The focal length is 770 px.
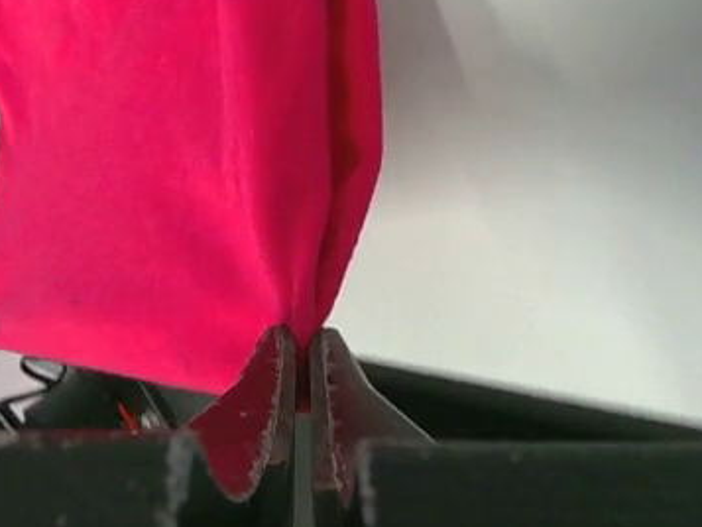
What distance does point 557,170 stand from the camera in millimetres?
205

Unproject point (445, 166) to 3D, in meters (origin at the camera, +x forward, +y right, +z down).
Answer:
(0.233, 0.028, -0.029)

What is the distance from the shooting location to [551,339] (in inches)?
9.66

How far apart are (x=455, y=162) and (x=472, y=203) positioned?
0.015 meters

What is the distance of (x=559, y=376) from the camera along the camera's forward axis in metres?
0.254

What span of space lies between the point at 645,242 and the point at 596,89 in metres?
0.044

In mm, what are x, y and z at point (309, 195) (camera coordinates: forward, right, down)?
(183, -10, -16)

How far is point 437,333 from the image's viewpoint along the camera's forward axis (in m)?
0.287

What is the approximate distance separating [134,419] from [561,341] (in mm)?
425

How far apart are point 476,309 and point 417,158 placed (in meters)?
0.059

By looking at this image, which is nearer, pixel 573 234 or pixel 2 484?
pixel 2 484

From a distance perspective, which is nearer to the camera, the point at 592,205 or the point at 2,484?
the point at 2,484

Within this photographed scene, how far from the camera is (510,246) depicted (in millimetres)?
235

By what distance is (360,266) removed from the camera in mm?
296

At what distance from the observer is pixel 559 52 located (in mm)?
184

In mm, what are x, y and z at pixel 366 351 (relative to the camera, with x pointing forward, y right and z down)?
(328, 6, 39)

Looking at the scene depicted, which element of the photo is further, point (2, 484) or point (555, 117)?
point (555, 117)

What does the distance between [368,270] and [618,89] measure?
135 millimetres

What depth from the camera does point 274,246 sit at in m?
0.183

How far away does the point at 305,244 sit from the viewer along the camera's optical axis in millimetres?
182

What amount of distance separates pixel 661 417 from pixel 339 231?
118 millimetres
